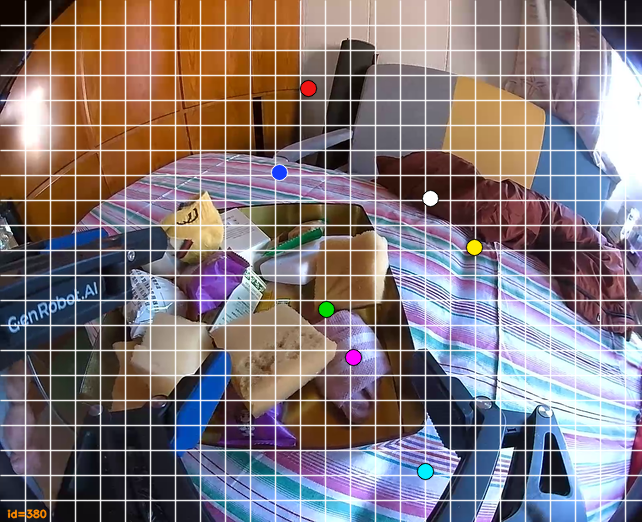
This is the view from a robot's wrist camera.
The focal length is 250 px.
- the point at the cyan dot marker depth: 141 mm
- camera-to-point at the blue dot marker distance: 514 mm
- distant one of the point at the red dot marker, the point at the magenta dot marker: the point at the red dot marker
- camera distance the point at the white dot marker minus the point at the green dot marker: 154 mm
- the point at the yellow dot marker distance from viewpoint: 347 mm
